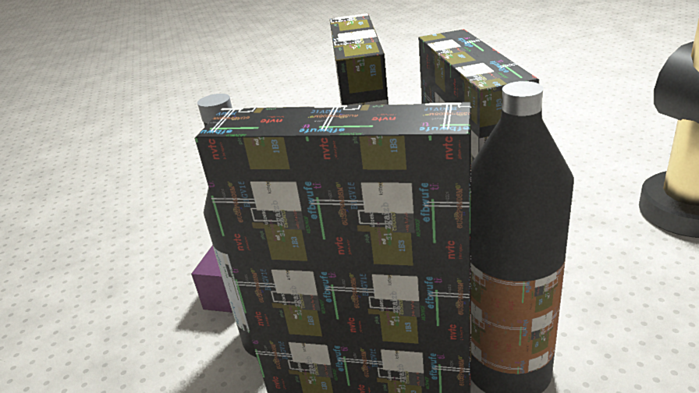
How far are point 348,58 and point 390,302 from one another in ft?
0.98

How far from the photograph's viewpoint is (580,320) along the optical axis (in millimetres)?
637

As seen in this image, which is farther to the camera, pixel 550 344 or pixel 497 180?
pixel 550 344

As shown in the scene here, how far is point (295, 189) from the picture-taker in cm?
42.0

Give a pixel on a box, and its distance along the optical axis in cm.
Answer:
[349,242], 43.7 cm

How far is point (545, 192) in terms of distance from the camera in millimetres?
435

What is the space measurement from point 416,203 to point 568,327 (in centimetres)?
33.1

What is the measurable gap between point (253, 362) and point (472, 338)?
25.1 cm

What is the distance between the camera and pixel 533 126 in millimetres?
432

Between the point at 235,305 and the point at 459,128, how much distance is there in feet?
1.14

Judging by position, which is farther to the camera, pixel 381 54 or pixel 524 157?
pixel 381 54

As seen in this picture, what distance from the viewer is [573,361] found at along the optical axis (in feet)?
1.94

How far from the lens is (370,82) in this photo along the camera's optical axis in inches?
25.60

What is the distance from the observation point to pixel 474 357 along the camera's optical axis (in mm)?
559

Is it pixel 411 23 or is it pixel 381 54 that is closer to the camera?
pixel 381 54

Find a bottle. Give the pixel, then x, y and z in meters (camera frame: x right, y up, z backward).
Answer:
(518,247), at (0.138, -0.042, -0.458)

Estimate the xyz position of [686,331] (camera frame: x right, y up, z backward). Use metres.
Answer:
(0.364, -0.146, -0.607)

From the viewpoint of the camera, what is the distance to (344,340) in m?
0.50

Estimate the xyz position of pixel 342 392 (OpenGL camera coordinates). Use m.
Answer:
(-0.006, -0.188, -0.538)
